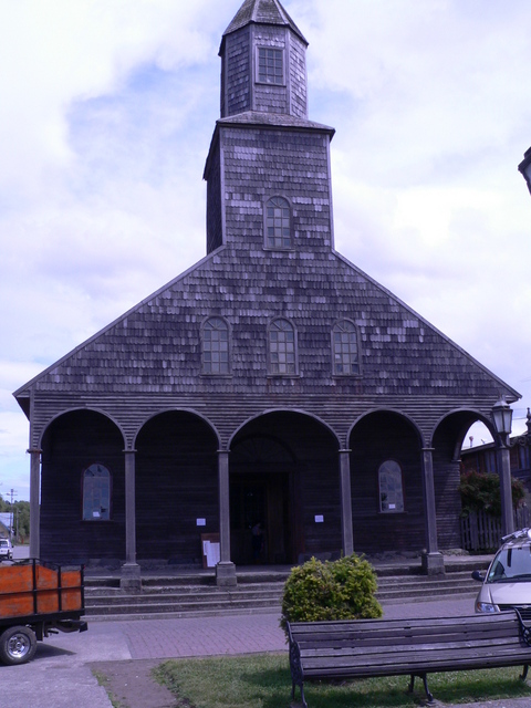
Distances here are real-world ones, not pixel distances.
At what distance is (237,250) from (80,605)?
1072 cm

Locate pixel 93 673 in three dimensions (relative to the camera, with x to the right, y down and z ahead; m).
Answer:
(-2.19, 4.06, 10.48)

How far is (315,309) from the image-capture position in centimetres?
2061

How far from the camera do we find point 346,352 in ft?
67.3

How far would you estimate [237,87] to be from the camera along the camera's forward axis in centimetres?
2327

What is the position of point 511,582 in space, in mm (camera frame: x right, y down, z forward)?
(3478, 3228, 11641)

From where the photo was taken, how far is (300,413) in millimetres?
19828

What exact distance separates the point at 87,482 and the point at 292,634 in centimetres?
1329

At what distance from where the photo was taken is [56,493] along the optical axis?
67.3 feet

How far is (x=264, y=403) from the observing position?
19.7 metres

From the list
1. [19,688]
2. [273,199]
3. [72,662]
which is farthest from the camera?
[273,199]

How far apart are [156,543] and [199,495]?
162cm

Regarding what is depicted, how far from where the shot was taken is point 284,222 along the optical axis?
2138 cm

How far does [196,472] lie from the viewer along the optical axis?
69.7ft

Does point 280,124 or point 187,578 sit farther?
point 280,124

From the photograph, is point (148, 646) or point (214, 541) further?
point (214, 541)

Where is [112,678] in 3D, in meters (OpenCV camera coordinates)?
(-1.88, 3.99, 10.12)

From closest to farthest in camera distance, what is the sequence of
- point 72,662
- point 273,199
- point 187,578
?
point 72,662 → point 187,578 → point 273,199

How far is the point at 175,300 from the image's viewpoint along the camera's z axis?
19.9 metres

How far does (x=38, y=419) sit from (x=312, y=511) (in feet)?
24.9

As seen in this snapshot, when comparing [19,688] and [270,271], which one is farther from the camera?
[270,271]

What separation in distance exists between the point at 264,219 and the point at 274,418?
5.21 m

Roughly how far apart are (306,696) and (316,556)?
12687mm
